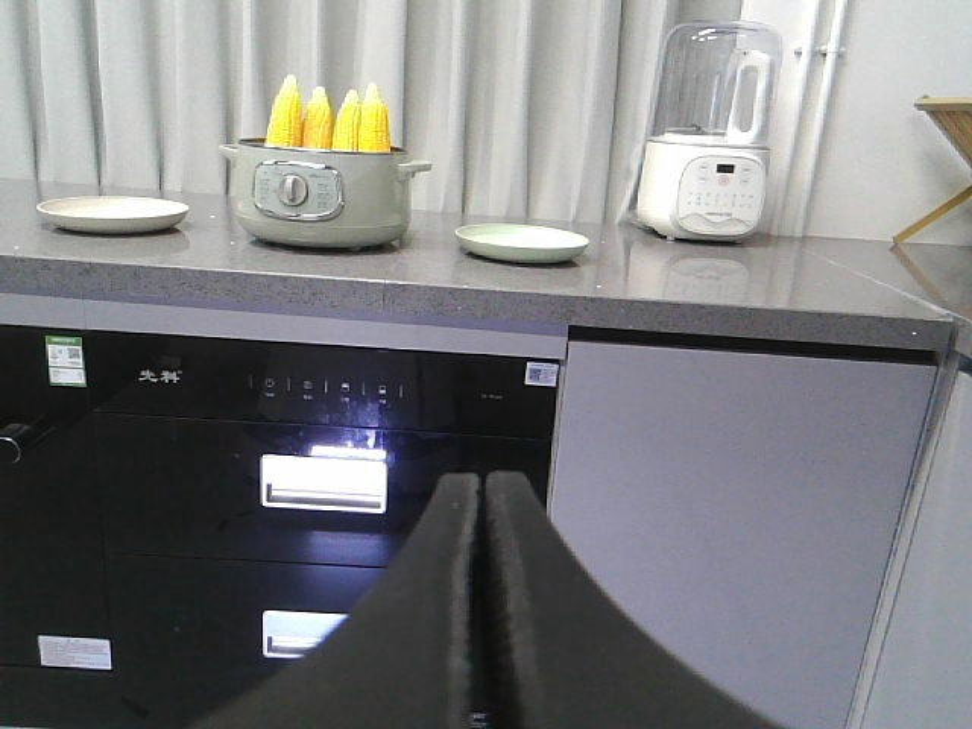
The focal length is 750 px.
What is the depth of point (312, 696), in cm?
6.1
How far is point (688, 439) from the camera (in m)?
0.962
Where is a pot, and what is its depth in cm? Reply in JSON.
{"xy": [315, 198], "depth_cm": 97.2}
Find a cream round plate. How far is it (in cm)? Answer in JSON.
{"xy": [69, 213], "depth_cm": 101.4}
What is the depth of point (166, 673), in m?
1.088
